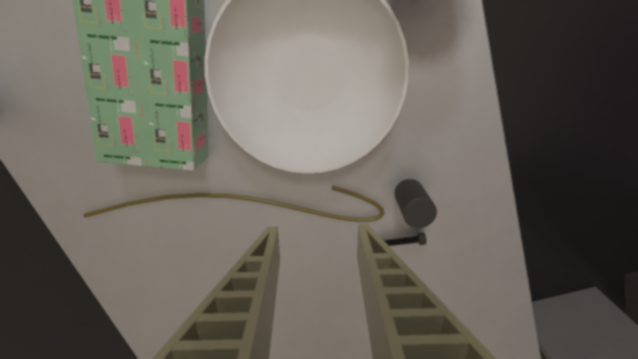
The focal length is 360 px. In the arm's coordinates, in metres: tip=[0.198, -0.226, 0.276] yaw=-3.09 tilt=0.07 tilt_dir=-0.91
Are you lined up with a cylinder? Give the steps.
Cylinder: at (415, 203)
Spot straight below the gripper: (325, 103)
Offset right in the picture ≈ 0.095 m
Offset up in the picture ≈ -0.098 m
Picture right, in the arm's axes = (cos(yaw), sin(yaw)) = (cos(-3.09), sin(-3.09)) = (-0.999, -0.052)
Picture up, in the arm's axes = (-sin(yaw), cos(yaw)) = (0.052, -0.999)
Move = offset right × picture right + offset up × picture up = 0.095 × (-0.999, -0.052) + (-0.098) × (0.052, -0.999) = (-0.100, 0.093) m
Goal = tip + move = (0.198, -0.226) + (-0.100, 0.093) = (0.098, -0.133) m
Length of the move = √((-0.100)² + 0.093²) = 0.137 m
Lined up (within 0.02 m)? 0.137 ≥ 0.02, so no
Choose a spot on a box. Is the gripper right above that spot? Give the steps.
Box: at (145, 81)
Spot straight below the gripper: (325, 103)
Offset right in the picture ≈ -0.174 m
Offset up in the picture ≈ 0.030 m
Picture right, in the arm's axes = (cos(yaw), sin(yaw)) = (cos(-3.09), sin(-3.09)) = (-0.999, -0.052)
Picture up, in the arm's axes = (-sin(yaw), cos(yaw)) = (0.052, -0.999)
Move = offset right × picture right + offset up × picture up = -0.174 × (-0.999, -0.052) + 0.030 × (0.052, -0.999) = (0.175, -0.021) m
Goal = tip + move = (0.198, -0.226) + (0.175, -0.021) = (0.373, -0.247) m
Length of the move = √(0.175² + (-0.021)²) = 0.176 m
Lined up (within 0.02 m)? 0.176 ≥ 0.02, so no
